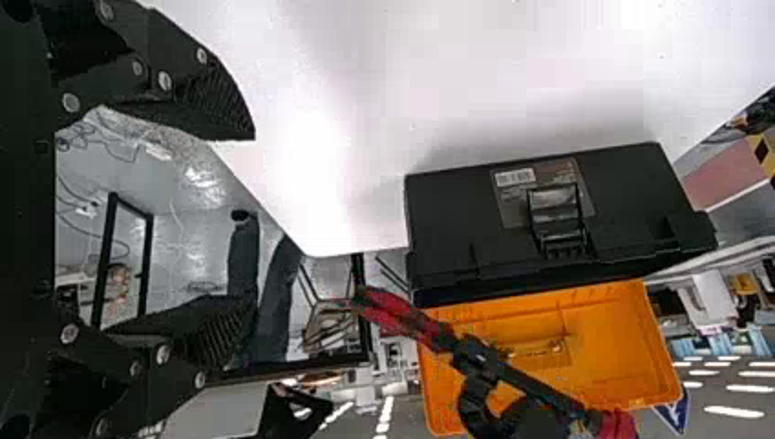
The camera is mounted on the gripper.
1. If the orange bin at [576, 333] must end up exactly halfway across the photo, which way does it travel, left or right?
left
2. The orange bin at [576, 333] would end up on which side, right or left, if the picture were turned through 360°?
right
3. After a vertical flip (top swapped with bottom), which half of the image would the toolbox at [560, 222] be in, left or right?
right
